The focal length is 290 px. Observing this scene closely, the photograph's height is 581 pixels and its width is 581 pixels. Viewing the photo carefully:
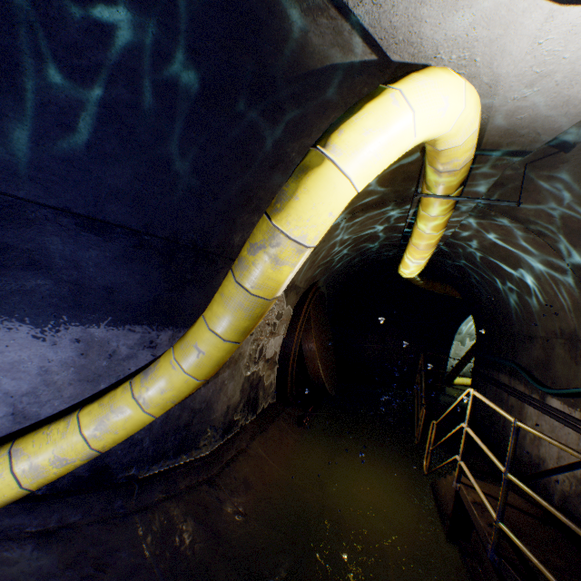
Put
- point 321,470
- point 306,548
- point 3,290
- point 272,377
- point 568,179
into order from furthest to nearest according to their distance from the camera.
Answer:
point 272,377, point 321,470, point 306,548, point 568,179, point 3,290

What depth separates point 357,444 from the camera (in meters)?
6.73

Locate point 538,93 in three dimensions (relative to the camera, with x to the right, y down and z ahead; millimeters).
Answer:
(1803, -1427, 2109)

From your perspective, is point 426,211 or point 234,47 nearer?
point 234,47

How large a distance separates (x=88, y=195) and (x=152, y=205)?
1.61 feet

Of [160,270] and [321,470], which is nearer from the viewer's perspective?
[160,270]

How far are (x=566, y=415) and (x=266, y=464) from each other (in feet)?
14.5

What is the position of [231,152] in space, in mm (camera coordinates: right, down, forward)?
(-556, -1295, 2717)

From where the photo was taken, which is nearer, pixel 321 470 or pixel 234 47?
pixel 234 47

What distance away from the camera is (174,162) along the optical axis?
261 centimetres

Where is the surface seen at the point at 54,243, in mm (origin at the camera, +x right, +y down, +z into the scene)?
(-2019, -399, 2480)

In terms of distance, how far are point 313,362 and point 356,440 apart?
8.33 ft

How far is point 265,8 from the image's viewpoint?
192 cm

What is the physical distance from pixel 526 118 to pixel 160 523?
16.4ft

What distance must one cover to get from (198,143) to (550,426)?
626 cm

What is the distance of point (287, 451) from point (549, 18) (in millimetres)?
5919

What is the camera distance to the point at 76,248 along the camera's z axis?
8.37 feet

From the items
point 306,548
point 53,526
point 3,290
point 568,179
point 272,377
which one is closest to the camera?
point 3,290

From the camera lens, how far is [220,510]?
135 inches

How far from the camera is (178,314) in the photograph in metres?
3.12

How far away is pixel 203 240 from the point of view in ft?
10.2

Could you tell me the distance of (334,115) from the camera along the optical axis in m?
2.70

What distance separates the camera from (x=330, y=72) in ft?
7.58
